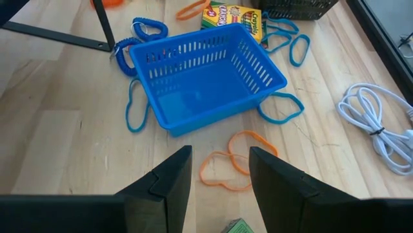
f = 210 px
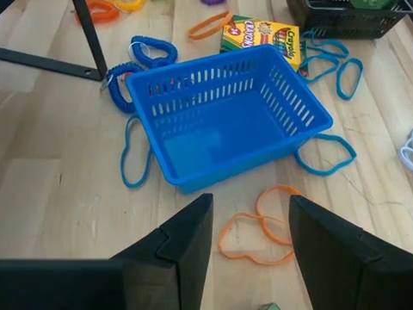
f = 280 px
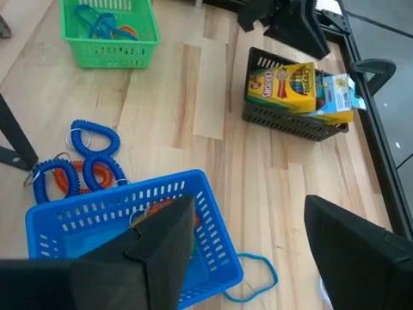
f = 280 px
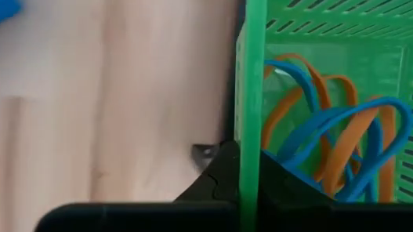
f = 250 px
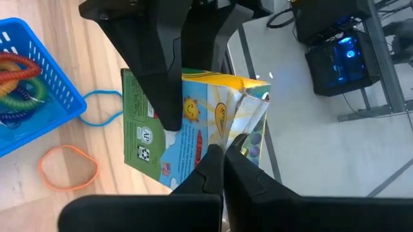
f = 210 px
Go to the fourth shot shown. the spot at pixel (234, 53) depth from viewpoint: 0.29 meters.
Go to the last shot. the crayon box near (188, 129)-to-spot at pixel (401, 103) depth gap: 1.76 meters.
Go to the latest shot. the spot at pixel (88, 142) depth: 0.27 meters.
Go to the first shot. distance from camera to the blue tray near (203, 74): 0.30 meters.
